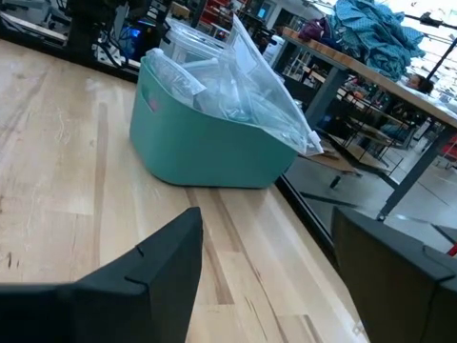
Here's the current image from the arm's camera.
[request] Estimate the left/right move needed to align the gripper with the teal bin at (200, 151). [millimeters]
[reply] left: 55 mm
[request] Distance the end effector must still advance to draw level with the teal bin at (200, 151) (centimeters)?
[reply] 28.3 cm
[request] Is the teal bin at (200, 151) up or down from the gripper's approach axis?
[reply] down
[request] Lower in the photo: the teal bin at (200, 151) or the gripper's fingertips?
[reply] the gripper's fingertips
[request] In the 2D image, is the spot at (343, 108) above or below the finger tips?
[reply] above
